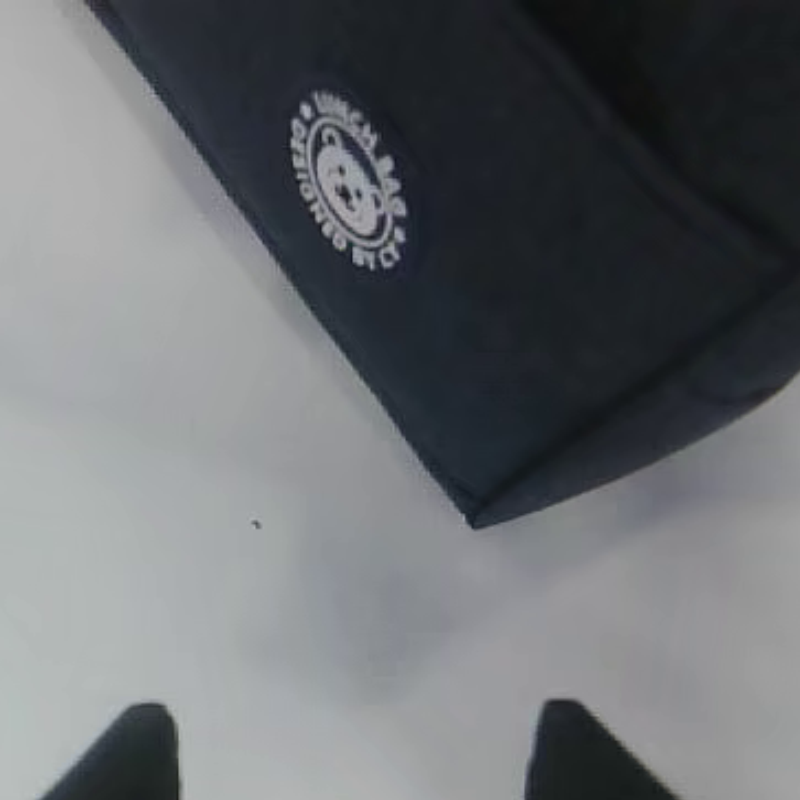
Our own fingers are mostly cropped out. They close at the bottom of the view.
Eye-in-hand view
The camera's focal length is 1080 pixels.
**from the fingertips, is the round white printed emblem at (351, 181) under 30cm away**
yes

